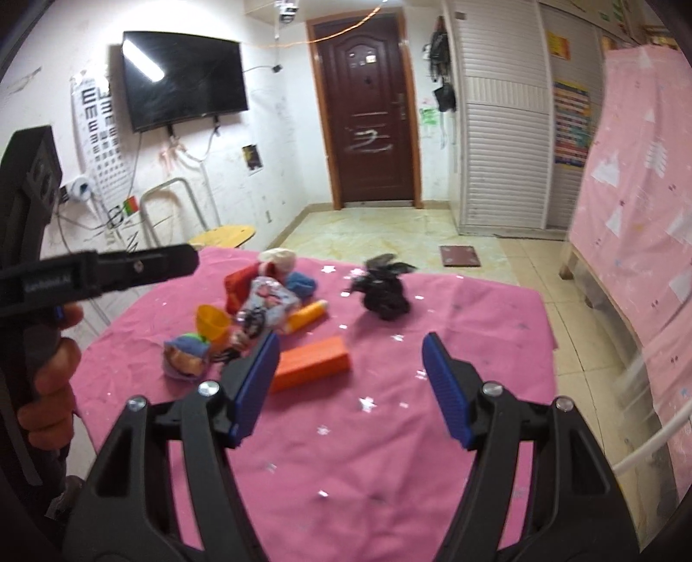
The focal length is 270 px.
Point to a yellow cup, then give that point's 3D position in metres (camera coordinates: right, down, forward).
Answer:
(212, 322), at (-0.155, 0.056, 0.266)

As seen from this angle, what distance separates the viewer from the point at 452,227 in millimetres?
2125

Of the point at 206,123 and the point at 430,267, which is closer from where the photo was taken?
the point at 206,123

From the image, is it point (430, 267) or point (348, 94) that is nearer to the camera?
point (430, 267)

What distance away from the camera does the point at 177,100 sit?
2.967 feet

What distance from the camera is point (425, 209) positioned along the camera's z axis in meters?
2.49

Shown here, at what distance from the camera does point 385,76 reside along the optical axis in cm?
194.9

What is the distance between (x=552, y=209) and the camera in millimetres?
1667

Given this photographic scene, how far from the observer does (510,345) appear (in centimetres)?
21.6

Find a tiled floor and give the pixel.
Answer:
(368, 229)

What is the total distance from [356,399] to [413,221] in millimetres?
2236

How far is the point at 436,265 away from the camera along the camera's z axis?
1688 millimetres

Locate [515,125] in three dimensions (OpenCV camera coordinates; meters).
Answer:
(1.156, -1.037, 1.394)

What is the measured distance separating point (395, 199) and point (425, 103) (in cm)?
102.7

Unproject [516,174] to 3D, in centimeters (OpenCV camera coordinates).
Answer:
(121.8, -72.7, 159.1)

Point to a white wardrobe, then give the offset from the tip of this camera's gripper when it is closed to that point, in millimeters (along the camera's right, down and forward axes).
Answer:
(498, 130), offset (1025, -1029, 1327)

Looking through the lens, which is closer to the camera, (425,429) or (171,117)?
(425,429)

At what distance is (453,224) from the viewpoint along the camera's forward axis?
2170mm

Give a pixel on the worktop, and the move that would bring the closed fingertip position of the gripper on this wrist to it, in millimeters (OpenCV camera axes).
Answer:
[476,346], offset (117, 33, 95)

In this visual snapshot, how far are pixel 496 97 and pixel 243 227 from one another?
5.889 ft

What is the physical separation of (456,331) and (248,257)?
0.34 meters

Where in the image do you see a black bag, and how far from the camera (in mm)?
(385, 290), 269 mm

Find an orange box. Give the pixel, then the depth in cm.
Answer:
(312, 363), 20.8 cm
